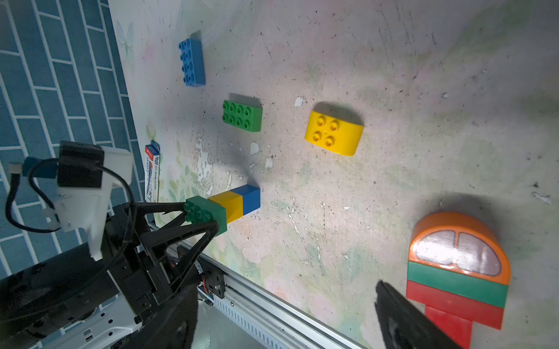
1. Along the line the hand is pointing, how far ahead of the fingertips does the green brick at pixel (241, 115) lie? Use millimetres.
The green brick at pixel (241, 115) is 230 mm ahead.
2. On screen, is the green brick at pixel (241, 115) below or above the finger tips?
In the picture, the green brick at pixel (241, 115) is above the finger tips.
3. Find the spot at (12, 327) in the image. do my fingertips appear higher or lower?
In the image, the fingertips appear higher than the spot at (12, 327).
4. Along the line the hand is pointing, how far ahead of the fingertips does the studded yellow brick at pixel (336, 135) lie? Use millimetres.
The studded yellow brick at pixel (336, 135) is 143 mm ahead.
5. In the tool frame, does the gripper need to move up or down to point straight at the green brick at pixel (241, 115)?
In the tool frame, pointing straight at the green brick at pixel (241, 115) requires the gripper to move up.
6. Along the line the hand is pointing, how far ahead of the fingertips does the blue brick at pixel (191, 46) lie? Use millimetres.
The blue brick at pixel (191, 46) is 316 mm ahead.
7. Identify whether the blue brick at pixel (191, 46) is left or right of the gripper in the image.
Left, no doubt.
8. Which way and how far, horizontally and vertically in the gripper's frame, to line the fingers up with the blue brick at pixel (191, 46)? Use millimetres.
In gripper coordinates, pointing the fingers straight at the blue brick at pixel (191, 46) calls for a shift of 152 mm left and 127 mm up.
